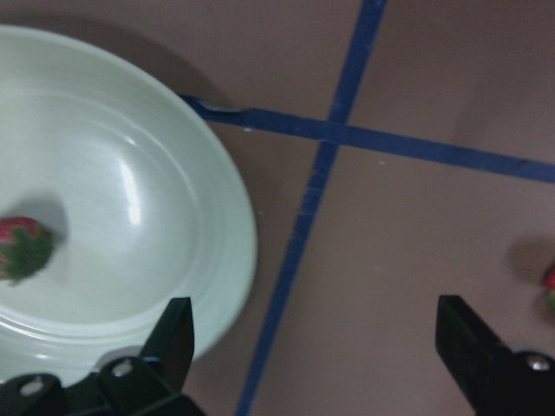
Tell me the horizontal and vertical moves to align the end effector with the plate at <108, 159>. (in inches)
3.7 to the left / 2.1 up
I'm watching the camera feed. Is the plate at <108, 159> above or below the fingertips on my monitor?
above
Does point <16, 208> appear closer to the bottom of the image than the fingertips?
no
